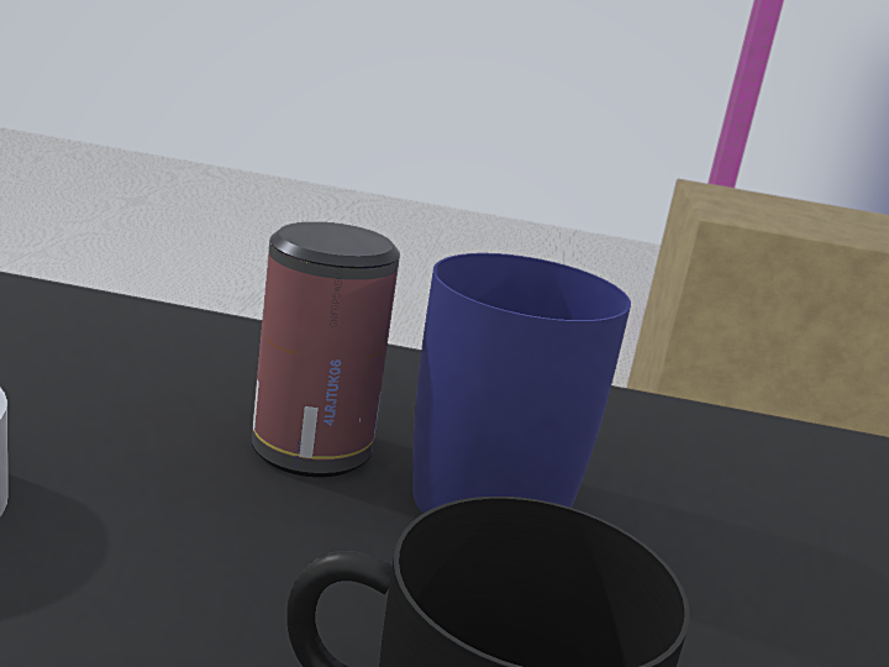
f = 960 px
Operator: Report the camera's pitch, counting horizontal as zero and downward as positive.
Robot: around 21°
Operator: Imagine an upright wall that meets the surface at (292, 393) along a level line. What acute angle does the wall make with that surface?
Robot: around 0°
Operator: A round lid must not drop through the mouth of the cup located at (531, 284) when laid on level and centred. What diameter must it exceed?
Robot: around 9.4 cm
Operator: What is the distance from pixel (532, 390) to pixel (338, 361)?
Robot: around 10.3 cm
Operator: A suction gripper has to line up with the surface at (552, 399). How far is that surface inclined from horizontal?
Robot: around 88°
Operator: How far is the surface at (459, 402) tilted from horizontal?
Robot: around 88°
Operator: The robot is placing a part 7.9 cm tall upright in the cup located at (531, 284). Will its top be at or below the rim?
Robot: yep
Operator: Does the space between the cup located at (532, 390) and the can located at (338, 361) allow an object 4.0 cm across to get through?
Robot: nope
